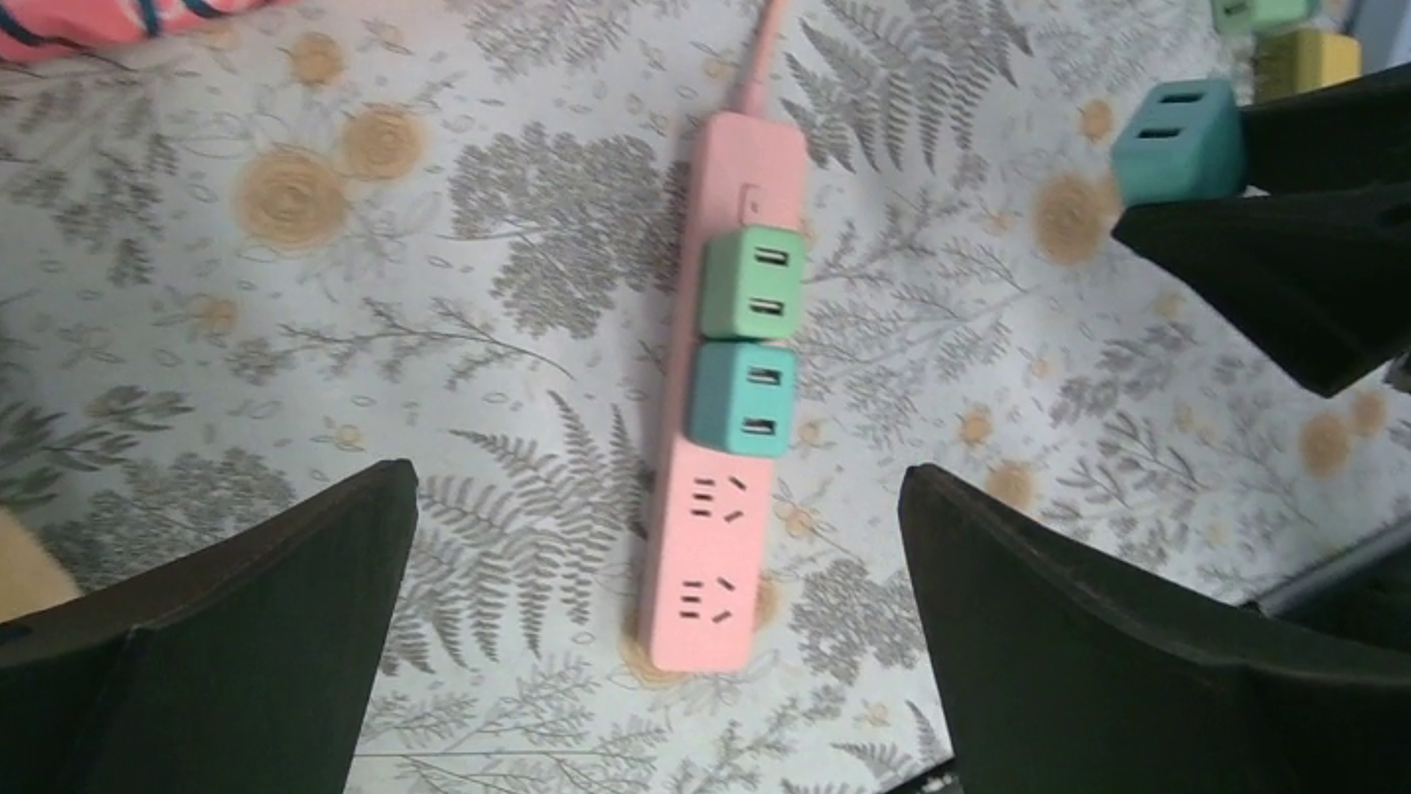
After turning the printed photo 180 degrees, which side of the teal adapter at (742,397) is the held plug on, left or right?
left
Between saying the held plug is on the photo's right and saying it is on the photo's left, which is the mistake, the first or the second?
the second
